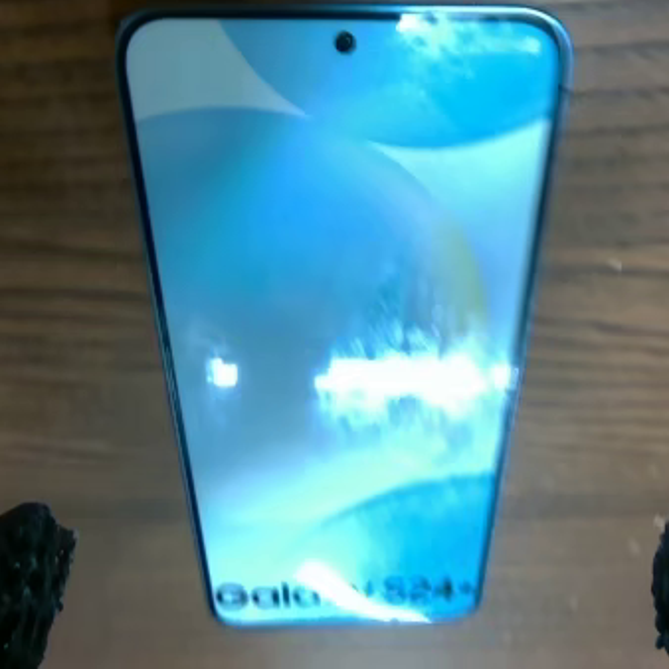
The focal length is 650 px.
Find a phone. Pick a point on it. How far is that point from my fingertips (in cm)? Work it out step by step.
Where the fingertips would meet: at (363, 541), depth ≈ 9.5 cm
Phone: at (343, 125), depth ≈ 11.1 cm
Forward = object depth − fingertip depth = 11.1 − 9.5 = 1.6 cm
Right of the fingertips ≈ -0.4 cm
Down from the fingertips ≈ -6.6 cm
Distance = √(forward² + right² + down²) = √(1.6² + (-0.4)² + (-6.6)²) = 6.8 cm
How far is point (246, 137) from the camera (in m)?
0.11
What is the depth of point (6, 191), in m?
0.12
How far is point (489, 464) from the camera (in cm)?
15.3
